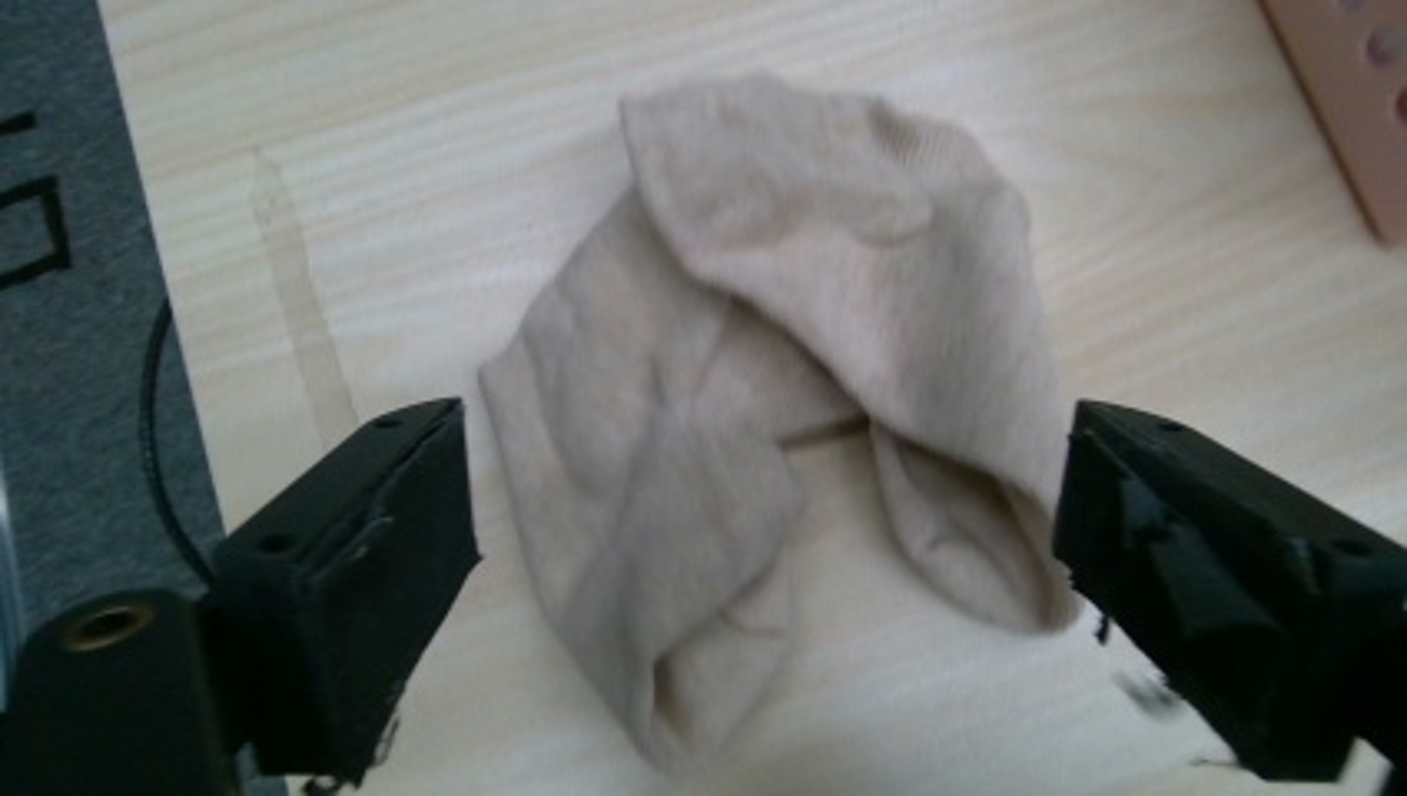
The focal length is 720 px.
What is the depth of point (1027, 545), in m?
0.165
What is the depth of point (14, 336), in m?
0.844
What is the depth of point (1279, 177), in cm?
18.1
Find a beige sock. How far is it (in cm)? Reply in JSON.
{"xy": [794, 293], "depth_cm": 17.1}
